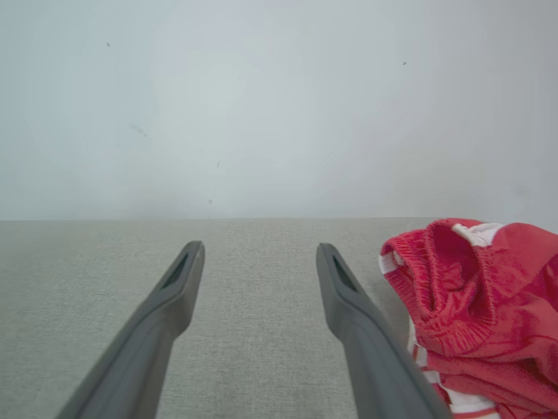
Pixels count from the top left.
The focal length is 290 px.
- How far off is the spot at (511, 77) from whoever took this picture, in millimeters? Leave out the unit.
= 556
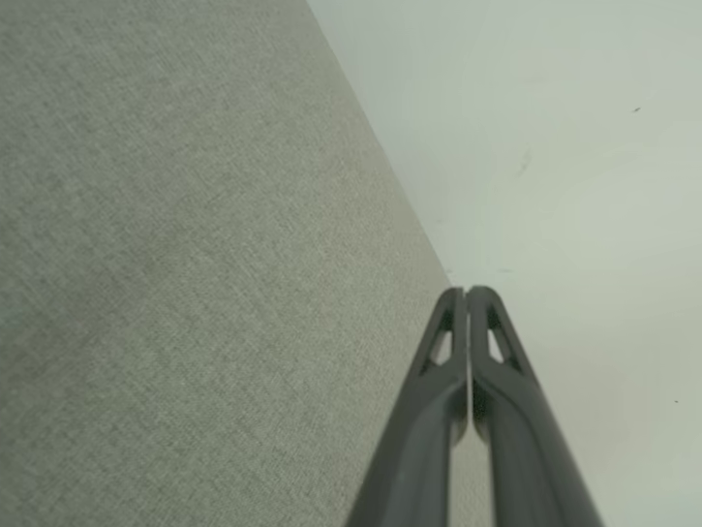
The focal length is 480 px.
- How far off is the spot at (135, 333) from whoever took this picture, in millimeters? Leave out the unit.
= 164
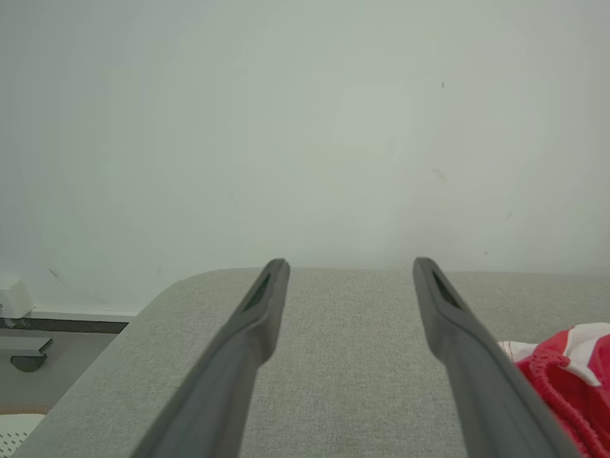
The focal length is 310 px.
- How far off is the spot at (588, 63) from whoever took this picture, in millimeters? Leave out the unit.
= 472
